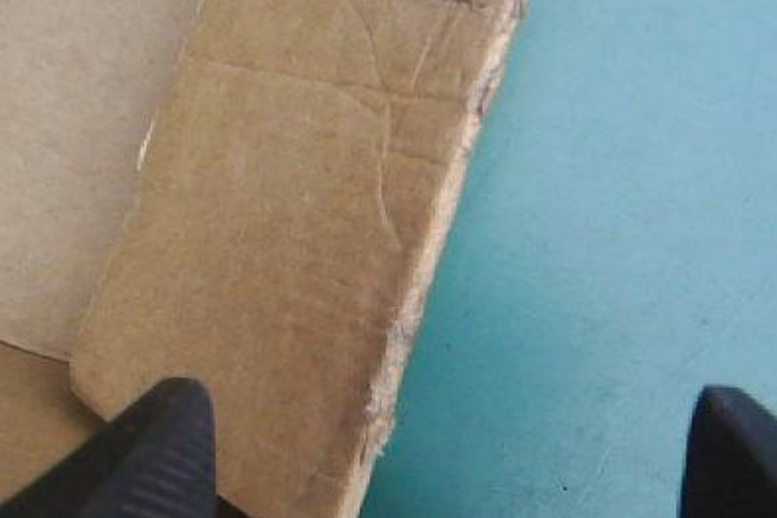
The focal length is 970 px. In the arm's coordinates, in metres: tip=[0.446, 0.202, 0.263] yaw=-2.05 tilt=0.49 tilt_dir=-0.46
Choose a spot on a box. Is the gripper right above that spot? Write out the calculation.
Box: at (121, 153)
Going straight down, the gripper lands at: (445, 376)
Offset right in the image ≈ -0.101 m
Offset up in the image ≈ 0.067 m
Image right, in the arm's axes = (cos(yaw), sin(yaw)) = (cos(-2.05), sin(-2.05)) = (-0.461, -0.887)
Image up, in the arm's axes = (-sin(yaw), cos(yaw)) = (0.887, -0.461)
Move = offset right × image right + offset up × image up = -0.101 × (-0.461, -0.887) + 0.067 × (0.887, -0.461) = (0.106, 0.059) m
New position = tip + move = (0.446, 0.202) + (0.106, 0.059) = (0.552, 0.261) m
Length of the move = √(0.106² + 0.059²) = 0.121 m
Lined up (within 0.02 m)? 0.121 ≥ 0.02, so no
